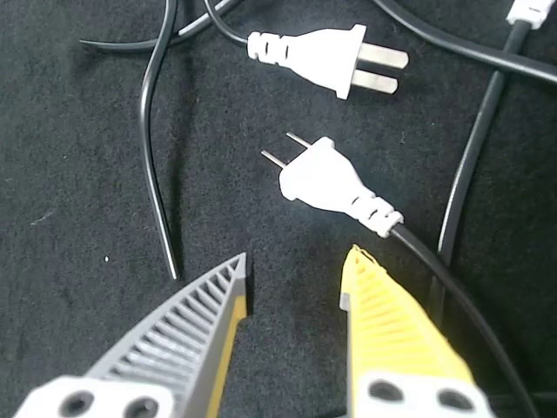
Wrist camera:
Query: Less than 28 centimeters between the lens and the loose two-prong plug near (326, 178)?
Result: Yep.
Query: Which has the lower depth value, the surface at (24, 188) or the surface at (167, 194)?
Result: The surface at (167, 194).
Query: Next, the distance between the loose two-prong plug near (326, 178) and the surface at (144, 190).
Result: About 8.5 centimeters.
